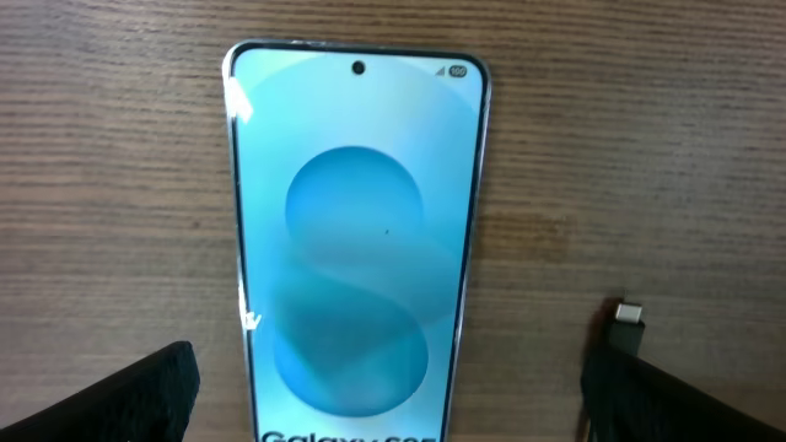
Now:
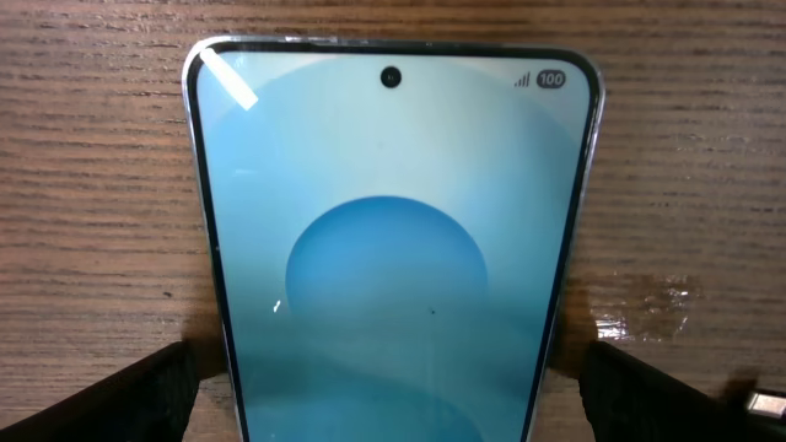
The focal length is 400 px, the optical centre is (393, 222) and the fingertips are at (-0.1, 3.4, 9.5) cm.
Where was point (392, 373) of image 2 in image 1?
[358, 280]
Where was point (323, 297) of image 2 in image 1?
[310, 220]
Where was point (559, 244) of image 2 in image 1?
[471, 184]
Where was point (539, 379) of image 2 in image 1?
[463, 287]
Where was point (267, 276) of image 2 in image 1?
[272, 202]
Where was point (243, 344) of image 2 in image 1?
[252, 258]
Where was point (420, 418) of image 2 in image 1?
[377, 318]
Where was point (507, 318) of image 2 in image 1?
[438, 238]
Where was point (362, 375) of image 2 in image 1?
[336, 282]
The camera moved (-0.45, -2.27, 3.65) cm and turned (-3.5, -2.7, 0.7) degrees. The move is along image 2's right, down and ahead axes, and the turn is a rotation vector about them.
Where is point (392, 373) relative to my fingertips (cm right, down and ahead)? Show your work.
In image 1: (358, 280)
Lens distortion: small
Corrected for the turn = (358, 280) rotated by (3.5, 2.7, -0.7) degrees = (378, 255)
Parallax in y = 255 - 373 = -118 px
Pixels from centre = 255 - 222 = 33 px
Depth = (focal length × move down - pixels from centre × move ahead) / parallax = (400 × (-2.27) - 33 × 3.65) / (-118) = (-908 - 120.45) / (-118) = -1028.45 / (-118) = 8.7 cm
Right of the camera = (x - centre x) × depth / focal length = (392 - 393) × 8.7 / 400 = 0.0 cm
Down from the camera = (y - centre y) × depth / focal length = (373 - 222) × 8.7 / 400 = 3.3 cm
From the fingertips = (right, down, depth) - fingertips = (0.0, 3.3, 8.7) - (-0.1, 3.4, 9.5) = (0.1, -0.1, -0.8) cm
Between the fingers? yes
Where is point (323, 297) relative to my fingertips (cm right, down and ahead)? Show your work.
In image 1: (310, 220)
Lens distortion: small
Corrected for the turn = (310, 220) rotated by (3.5, 2.7, -0.7) degrees = (329, 197)
Parallax in y = 197 - 297 = -100 px
Pixels from centre = 197 - 222 = -25 px
Depth = (focal length × move down - pixels from centre × move ahead) / parallax = (400 × (-2.27) - (-25) × 3.65) / (-100) = (-908 - (-91.25)) / (-100) = -816.75 / (-100) = 8.2 cm
Right of the camera = (x - centre x) × depth / focal length = (323 - 393) × 8.2 / 400 = -1.4 cm
Down from the camera = (y - centre y) × depth / focal length = (297 - 222) × 8.2 / 400 = 1.5 cm
From the fingertips = (right, down, depth) - fingertips = (-1.4, 1.5, 8.2) - (-0.1, 3.4, 9.5) = (-1.3, -1.9, -1.3) cm
Between the fingers? no
